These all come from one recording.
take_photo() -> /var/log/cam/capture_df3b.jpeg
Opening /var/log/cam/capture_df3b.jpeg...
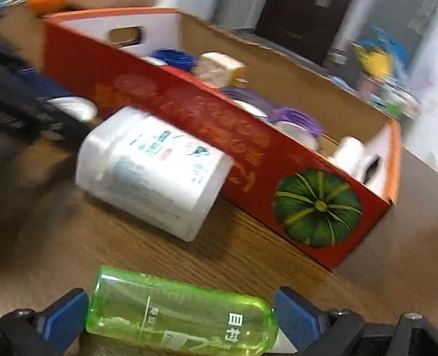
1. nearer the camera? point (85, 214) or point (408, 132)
Point (85, 214)
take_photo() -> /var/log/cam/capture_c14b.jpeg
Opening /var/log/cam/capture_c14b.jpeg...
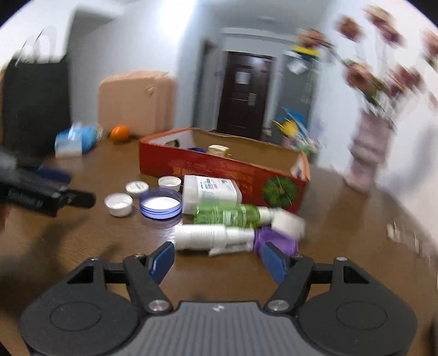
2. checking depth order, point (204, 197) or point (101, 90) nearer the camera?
Point (204, 197)
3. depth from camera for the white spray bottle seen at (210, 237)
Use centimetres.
22.4 centimetres
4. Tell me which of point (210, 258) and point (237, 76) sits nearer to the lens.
Point (210, 258)
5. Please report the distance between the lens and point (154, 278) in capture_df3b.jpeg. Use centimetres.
12.9 centimetres
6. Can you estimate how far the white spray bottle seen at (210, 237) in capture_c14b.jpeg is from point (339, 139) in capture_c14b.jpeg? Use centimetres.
150.7 centimetres
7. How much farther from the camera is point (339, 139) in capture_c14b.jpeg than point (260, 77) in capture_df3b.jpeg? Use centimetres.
89.5 centimetres
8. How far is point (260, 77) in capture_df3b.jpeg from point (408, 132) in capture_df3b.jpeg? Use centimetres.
165.5 centimetres
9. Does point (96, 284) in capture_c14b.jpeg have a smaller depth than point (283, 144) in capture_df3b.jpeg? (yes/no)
Yes
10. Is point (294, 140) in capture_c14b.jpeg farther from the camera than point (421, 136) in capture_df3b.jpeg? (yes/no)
Yes
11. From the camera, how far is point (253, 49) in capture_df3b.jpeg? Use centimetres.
41.0 centimetres
